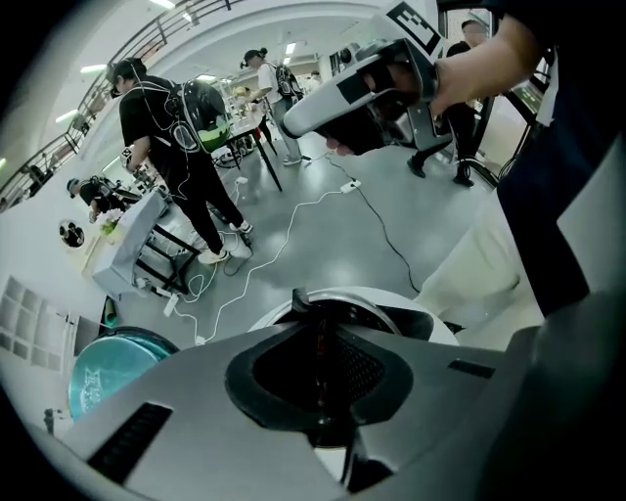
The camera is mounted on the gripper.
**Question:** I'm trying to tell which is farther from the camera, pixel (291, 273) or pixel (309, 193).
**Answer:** Pixel (309, 193).

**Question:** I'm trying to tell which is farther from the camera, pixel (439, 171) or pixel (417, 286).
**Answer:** Pixel (439, 171).

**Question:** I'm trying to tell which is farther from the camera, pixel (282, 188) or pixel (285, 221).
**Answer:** Pixel (282, 188).

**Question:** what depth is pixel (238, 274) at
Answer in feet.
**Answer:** Around 4.1 ft.

